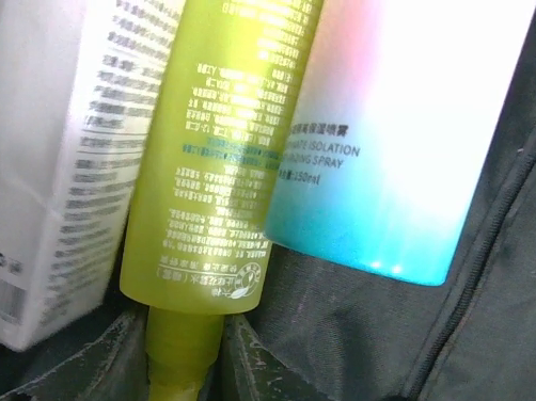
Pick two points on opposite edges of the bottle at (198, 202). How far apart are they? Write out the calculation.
Actual span ≈ 3.3 cm
Opposite edges: (135, 189), (263, 216)
Apparent span = √((263 - 135)² + (216 - 189)²) = 131 px
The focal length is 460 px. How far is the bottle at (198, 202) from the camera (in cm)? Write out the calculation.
Distance = focal length · actual span / apparent span = 460 · 3.3 / 131 = 11.6 cm
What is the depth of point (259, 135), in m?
0.111
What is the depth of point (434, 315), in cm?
16.6
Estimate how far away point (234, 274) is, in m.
0.120
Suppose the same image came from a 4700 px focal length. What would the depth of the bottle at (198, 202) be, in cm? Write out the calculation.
Distance = focal length · actual span / apparent span = 4700 · 3.3 / 131 = 118.4 cm
